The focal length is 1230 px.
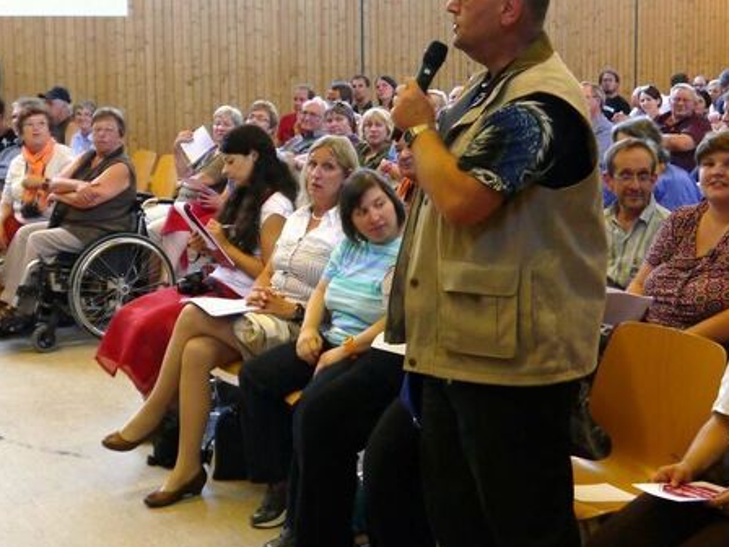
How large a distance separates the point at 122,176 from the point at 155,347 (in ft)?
6.38

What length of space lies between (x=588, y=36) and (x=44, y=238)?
9.56 meters

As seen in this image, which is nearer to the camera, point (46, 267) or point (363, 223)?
point (363, 223)

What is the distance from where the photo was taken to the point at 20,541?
11.6ft

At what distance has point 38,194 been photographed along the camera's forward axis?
20.9 feet

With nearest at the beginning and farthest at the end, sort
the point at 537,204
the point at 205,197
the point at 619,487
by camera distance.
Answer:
1. the point at 537,204
2. the point at 619,487
3. the point at 205,197

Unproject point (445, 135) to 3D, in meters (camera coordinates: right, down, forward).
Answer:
(0.14, -0.23, 2.07)

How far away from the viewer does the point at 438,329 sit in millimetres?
1994

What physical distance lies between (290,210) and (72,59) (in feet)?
23.6

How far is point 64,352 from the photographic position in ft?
19.3

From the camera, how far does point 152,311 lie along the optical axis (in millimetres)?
4247

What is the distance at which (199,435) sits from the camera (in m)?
3.77

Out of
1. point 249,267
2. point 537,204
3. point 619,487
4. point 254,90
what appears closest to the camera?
point 537,204

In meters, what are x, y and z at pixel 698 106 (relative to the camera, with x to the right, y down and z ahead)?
(1.86, -0.93, 6.78)

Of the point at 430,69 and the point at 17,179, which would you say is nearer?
the point at 430,69

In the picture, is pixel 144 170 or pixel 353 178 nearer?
pixel 353 178

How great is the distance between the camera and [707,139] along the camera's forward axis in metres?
3.35

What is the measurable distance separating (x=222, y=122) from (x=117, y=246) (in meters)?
1.58

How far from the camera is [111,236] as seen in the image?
5761 millimetres

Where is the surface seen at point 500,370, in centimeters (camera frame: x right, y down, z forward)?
(22, 15, 195)

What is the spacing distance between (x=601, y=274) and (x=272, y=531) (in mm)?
1814

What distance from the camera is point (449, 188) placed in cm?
186

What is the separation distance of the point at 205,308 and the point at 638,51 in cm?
1174
